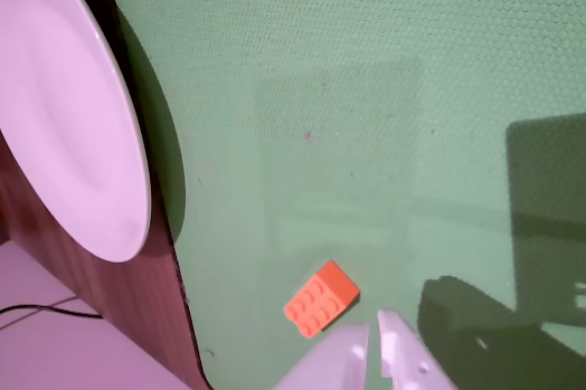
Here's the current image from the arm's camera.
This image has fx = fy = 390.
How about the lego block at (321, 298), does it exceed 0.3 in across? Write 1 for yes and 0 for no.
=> 1
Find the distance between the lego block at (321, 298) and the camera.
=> About 15.2 cm
